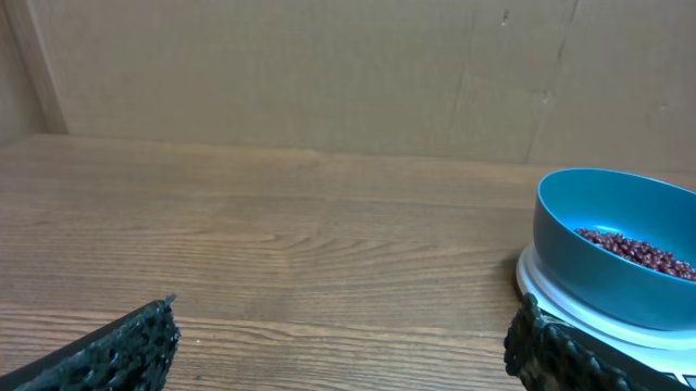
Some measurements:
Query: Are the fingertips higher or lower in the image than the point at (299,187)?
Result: lower
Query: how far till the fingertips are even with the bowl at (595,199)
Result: 0.253 m
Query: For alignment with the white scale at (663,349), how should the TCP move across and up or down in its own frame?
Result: right by 0.237 m and down by 0.147 m
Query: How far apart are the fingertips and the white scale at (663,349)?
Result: 0.302 m
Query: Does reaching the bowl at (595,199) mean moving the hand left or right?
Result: right
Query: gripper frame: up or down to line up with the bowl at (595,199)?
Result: down
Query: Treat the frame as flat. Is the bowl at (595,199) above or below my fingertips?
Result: above
